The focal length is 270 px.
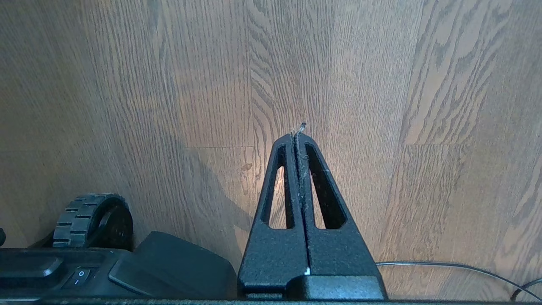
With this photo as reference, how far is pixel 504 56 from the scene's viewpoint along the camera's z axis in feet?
1.315

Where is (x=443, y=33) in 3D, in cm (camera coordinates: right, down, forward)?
(24.8, -17.6, 38.8)

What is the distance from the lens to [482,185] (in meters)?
0.491

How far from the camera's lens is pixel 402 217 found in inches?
20.36

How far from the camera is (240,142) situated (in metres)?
0.471

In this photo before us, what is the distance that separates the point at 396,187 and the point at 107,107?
1.709 ft

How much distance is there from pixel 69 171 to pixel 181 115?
253mm

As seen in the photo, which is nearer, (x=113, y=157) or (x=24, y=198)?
(x=113, y=157)

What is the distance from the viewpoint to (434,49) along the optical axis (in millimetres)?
397

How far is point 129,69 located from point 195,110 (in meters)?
0.118

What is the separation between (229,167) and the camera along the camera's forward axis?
0.493 m

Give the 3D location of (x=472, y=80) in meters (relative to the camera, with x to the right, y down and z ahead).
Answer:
(0.308, -0.116, 0.414)

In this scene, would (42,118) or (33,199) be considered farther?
(33,199)

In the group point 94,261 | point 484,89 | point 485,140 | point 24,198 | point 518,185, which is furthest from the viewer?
point 24,198

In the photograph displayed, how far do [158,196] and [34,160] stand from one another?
9.10 inches

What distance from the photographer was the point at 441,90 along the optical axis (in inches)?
16.56

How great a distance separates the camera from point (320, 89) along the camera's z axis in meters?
0.427

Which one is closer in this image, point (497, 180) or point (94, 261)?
point (94, 261)

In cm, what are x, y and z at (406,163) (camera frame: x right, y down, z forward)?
(23.3, 1.3, 47.2)

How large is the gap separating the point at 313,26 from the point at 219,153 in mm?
254

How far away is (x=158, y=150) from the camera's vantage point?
483 millimetres

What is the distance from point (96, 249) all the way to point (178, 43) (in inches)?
12.30

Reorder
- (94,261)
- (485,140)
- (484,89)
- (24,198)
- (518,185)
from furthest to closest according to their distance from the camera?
(24,198), (518,185), (485,140), (484,89), (94,261)
